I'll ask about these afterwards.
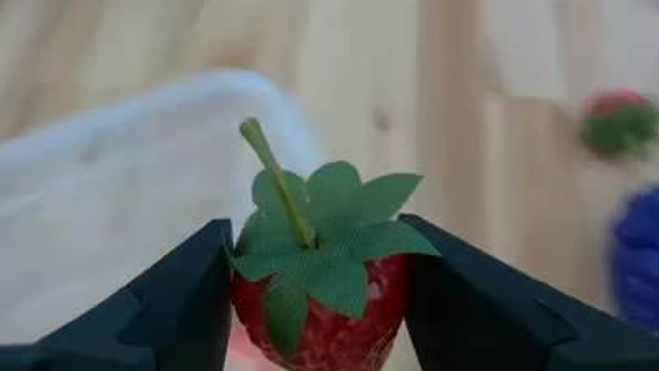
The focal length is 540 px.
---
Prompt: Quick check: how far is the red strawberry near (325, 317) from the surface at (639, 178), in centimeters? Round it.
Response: 26

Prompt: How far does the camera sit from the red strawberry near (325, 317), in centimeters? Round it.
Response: 8

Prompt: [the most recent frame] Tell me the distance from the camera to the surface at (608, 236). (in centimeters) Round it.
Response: 28

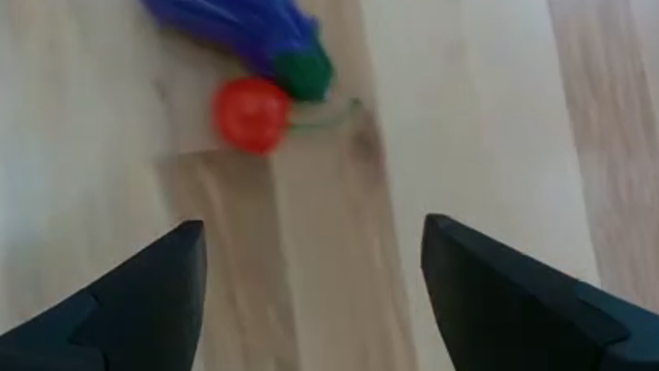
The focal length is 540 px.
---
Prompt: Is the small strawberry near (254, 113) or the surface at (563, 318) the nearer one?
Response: surface at (563, 318)

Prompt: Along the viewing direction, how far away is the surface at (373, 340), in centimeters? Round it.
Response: 20

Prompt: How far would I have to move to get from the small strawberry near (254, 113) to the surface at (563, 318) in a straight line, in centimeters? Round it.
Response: 12

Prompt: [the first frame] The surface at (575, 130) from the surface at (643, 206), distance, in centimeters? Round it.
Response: 7

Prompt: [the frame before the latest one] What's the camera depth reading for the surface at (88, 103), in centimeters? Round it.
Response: 29

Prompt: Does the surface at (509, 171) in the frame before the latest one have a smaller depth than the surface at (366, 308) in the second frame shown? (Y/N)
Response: N

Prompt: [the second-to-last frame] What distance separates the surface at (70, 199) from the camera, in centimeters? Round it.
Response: 26

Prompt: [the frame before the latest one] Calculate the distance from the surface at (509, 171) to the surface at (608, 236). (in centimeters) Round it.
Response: 5

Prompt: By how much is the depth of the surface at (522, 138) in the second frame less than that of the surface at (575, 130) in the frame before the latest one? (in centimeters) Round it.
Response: 8

